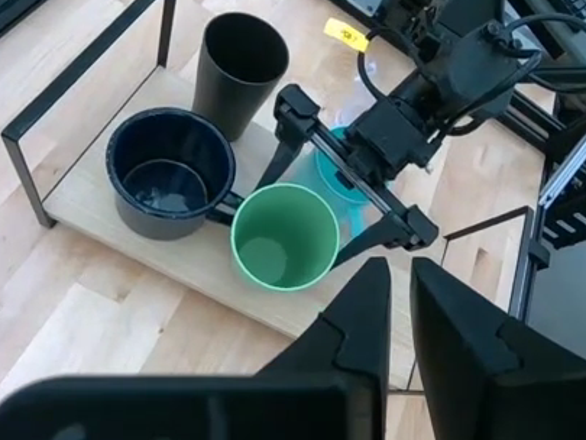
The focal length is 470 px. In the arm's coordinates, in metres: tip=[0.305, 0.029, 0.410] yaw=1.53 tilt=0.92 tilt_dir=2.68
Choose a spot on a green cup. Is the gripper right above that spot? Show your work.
Green cup: at (285, 225)
Spot straight below the gripper: (165, 395)
Gap right in the image ≈ 0.069 m
Gap up in the image ≈ 0.144 m
Image right, in the arm's axes = (cos(yaw), sin(yaw)) = (cos(1.53), sin(1.53)) = (0.041, 0.999)
Image up, in the arm's axes = (-sin(yaw), cos(yaw)) = (-0.999, 0.041)
Move = gap right * image right + gap up * image up = 0.069 * (0.041, 0.999) + 0.144 * (-0.999, 0.041) = (-0.141, 0.075) m
New position = tip + move = (0.305, 0.029) + (-0.141, 0.075) = (0.164, 0.104) m
Length of the move = sqrt((-0.141)^2 + 0.075^2) = 0.160 m
Lined up (within 0.02 m)? 0.160 >= 0.02, so no
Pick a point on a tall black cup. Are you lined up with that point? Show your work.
Tall black cup: at (243, 62)
Spot straight below the gripper: (165, 395)
Gap right in the image ≈ 0.006 m
Gap up in the image ≈ 0.299 m
Image right, in the arm's axes = (cos(yaw), sin(yaw)) = (cos(1.53), sin(1.53)) = (0.041, 0.999)
Image up, in the arm's axes = (-sin(yaw), cos(yaw)) = (-0.999, 0.041)
Move = gap right * image right + gap up * image up = 0.006 * (0.041, 0.999) + 0.299 * (-0.999, 0.041) = (-0.298, 0.018) m
New position = tip + move = (0.305, 0.029) + (-0.298, 0.018) = (0.007, 0.047) m
Length of the move = sqrt((-0.298)^2 + 0.018^2) = 0.299 m
Lined up (within 0.02 m)? 0.299 >= 0.02, so no
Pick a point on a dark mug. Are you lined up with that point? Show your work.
Dark mug: at (170, 151)
Spot straight below the gripper: (165, 395)
Gap right in the image ≈ -0.042 m
Gap up in the image ≈ 0.214 m
Image right, in the arm's axes = (cos(yaw), sin(yaw)) = (cos(1.53), sin(1.53)) = (0.041, 0.999)
Image up, in the arm's axes = (-sin(yaw), cos(yaw)) = (-0.999, 0.041)
Move = gap right * image right + gap up * image up = -0.042 * (0.041, 0.999) + 0.214 * (-0.999, 0.041) = (-0.216, -0.033) m
New position = tip + move = (0.305, 0.029) + (-0.216, -0.033) = (0.089, -0.004) m
Length of the move = sqrt((-0.216)^2 + (-0.033)^2) = 0.219 m
Lined up (within 0.02 m)? 0.219 >= 0.02, so no
